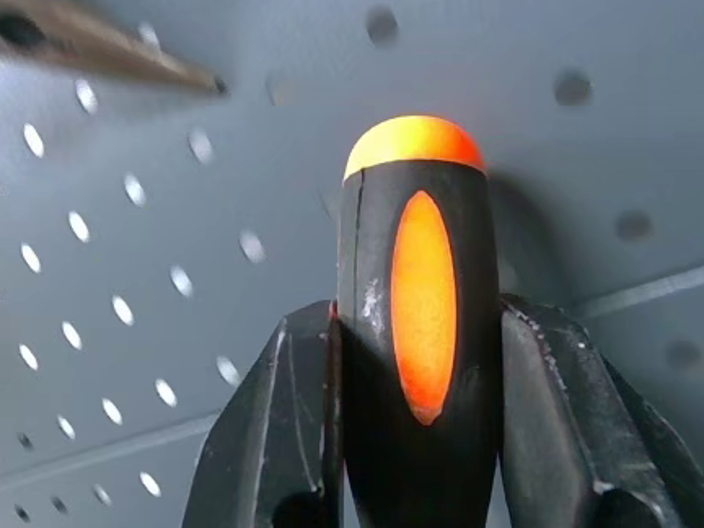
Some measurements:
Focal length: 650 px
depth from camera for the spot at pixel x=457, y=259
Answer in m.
0.090 m

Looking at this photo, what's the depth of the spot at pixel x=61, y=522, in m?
0.220 m

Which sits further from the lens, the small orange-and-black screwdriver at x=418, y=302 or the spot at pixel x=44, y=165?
the spot at pixel x=44, y=165

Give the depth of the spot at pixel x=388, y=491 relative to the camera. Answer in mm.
85 mm

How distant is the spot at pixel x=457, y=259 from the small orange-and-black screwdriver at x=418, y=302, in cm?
0.9 cm

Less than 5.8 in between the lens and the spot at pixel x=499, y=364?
yes

